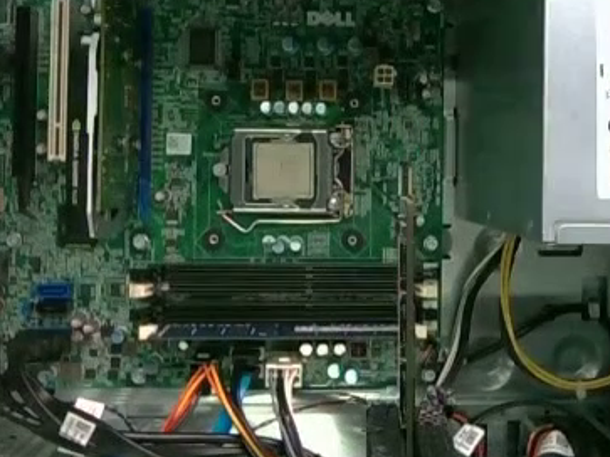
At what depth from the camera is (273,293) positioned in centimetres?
36.5

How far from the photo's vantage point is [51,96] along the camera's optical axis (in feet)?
1.148

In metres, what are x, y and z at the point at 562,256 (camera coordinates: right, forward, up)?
(0.148, 0.375, -0.016)

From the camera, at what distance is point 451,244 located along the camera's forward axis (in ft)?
1.227

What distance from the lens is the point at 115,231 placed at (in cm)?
33.3

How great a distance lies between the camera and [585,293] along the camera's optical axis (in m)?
0.376

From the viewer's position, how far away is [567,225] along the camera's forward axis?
0.730ft

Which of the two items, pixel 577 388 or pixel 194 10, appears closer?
pixel 577 388

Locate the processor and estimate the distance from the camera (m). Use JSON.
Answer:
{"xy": [279, 172], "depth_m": 0.359}

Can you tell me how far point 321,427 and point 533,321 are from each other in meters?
0.134

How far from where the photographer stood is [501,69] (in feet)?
0.896

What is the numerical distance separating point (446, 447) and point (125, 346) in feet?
0.872

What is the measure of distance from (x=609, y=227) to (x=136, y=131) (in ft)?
0.753

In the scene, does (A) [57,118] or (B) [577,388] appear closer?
(B) [577,388]

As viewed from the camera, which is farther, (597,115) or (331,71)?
(331,71)

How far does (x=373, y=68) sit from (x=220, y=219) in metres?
0.117

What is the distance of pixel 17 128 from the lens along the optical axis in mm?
358

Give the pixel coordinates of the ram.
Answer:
(409,296)

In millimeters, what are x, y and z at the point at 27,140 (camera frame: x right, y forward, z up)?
(-145, 359, 47)
